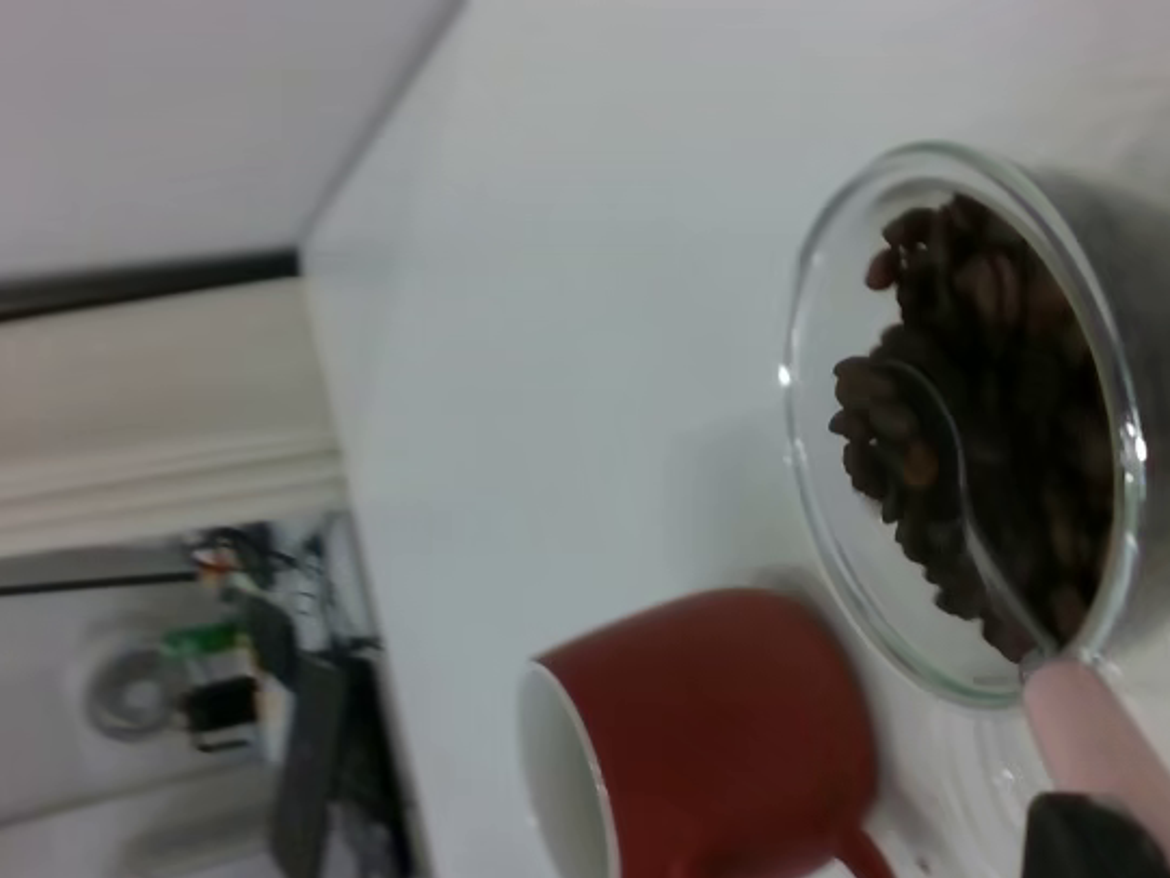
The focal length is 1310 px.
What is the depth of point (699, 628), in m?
0.38
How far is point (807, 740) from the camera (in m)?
0.37
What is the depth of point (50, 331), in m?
0.91
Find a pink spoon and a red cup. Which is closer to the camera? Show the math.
Pink spoon: at (1129, 777), depth: about 12.8 cm
Red cup: at (706, 777), depth: about 35.6 cm
Comparison: 12.8 < 35.6
Closer: pink spoon
